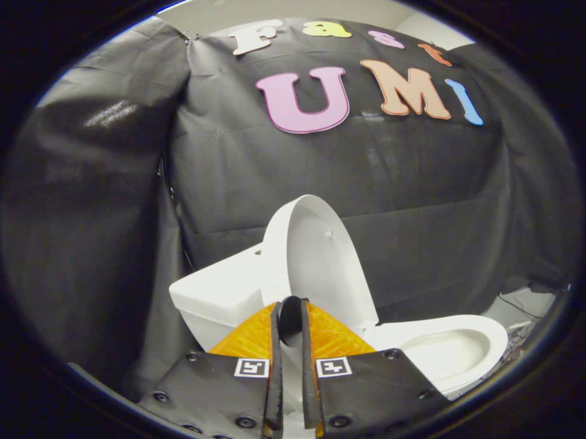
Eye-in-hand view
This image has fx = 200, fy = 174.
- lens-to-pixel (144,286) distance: 31 cm
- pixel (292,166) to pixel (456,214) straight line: 65 cm
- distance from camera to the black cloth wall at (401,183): 57 cm
